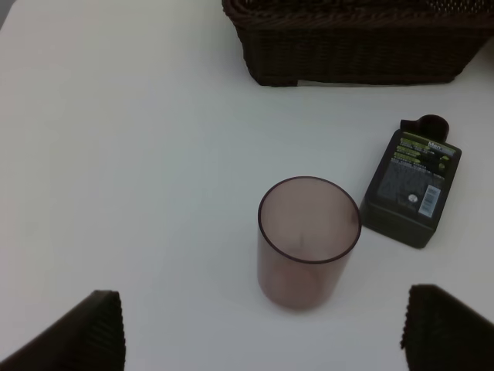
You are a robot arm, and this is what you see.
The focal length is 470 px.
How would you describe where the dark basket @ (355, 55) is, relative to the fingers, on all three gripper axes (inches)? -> right: 4.0 inches, then up: 0.5 inches, then forward: 14.9 inches
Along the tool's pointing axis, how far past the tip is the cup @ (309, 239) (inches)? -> about 8.5 inches
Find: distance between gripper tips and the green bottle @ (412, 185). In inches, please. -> about 12.0 inches
